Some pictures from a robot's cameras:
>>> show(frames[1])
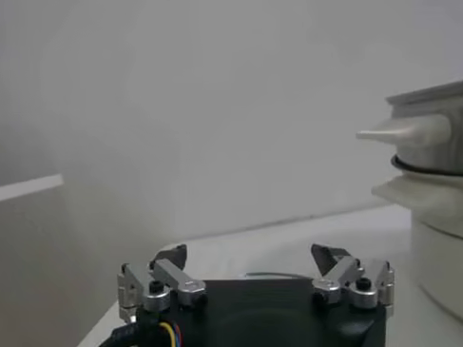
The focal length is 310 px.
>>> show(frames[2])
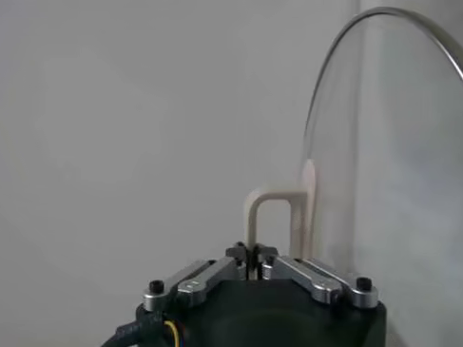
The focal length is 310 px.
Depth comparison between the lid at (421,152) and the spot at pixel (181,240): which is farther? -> The spot at pixel (181,240) is the more distant one.
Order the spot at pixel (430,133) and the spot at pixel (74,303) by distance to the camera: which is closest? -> The spot at pixel (430,133) is nearer the lens.
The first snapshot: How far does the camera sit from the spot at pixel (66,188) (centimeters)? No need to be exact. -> Its depth is about 75 centimeters.
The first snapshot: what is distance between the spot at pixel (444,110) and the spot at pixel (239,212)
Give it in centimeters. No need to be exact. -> It's about 51 centimeters.
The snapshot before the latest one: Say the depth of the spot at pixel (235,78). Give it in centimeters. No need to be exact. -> It's roughly 66 centimeters from the lens.
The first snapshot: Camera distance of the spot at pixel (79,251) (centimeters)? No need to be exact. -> 77 centimeters, roughly.
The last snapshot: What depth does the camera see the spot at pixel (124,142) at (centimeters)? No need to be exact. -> Roughly 60 centimeters.
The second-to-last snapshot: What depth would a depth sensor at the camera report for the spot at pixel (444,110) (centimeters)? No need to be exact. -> Approximately 25 centimeters.
